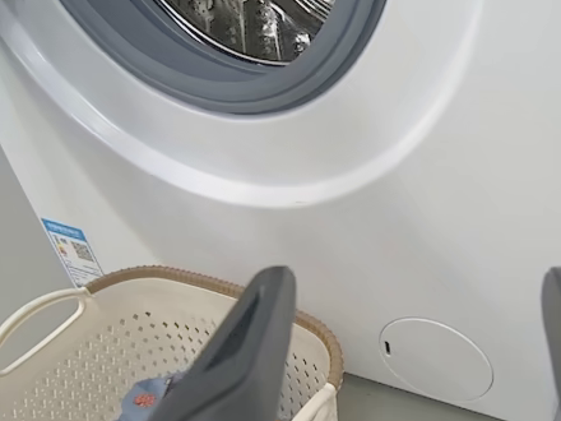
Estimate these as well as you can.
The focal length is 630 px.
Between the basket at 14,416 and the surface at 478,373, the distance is 15in.
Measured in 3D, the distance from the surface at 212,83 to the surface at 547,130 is 10in.
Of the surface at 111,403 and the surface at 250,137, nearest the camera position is the surface at 250,137.
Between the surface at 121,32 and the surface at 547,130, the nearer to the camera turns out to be the surface at 547,130.
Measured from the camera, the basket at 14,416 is 23in away.
